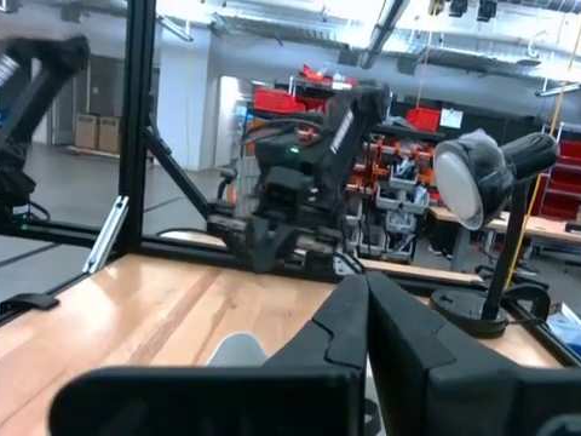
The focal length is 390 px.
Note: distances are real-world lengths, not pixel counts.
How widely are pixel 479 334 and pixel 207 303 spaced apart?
0.421 metres

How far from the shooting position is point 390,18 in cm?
411.2

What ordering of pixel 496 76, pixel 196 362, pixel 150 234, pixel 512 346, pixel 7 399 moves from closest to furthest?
pixel 7 399, pixel 196 362, pixel 512 346, pixel 150 234, pixel 496 76

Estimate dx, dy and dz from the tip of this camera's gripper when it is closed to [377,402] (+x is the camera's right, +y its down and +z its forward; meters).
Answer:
(0.060, 0.152, 0.248)

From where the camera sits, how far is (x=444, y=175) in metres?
0.525

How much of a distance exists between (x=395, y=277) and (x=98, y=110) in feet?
16.570

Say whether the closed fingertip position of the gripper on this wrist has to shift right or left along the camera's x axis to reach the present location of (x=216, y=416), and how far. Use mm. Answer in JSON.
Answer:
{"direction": "left", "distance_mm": 27}

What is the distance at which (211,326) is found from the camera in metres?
0.532

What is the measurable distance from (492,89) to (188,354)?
506.1 centimetres

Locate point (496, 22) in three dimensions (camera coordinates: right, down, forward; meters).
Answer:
(2.223, -2.109, 4.028)

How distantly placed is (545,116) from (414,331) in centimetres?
548.6

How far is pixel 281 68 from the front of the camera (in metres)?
5.020

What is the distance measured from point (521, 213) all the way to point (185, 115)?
5.143m

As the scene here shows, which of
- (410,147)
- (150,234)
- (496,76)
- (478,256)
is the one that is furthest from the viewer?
(496,76)

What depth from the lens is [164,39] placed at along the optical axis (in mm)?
5122

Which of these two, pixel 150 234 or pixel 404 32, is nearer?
pixel 150 234

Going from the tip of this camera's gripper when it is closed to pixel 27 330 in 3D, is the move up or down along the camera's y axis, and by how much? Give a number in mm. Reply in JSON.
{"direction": "down", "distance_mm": 110}

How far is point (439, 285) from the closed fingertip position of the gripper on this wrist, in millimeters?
711

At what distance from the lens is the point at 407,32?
4.512 metres

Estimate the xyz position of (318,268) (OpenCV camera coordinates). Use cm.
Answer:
(5.5, 9.5, 74.2)

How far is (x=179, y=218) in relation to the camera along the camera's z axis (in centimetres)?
357.1

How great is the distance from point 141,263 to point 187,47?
5029mm

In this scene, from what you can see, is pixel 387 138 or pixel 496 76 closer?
pixel 387 138

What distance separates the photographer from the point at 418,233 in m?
2.320

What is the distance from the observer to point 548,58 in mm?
4250

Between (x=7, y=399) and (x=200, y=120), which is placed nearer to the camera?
(x=7, y=399)

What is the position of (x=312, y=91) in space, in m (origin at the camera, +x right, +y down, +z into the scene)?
(0.218, -1.197, 3.715)
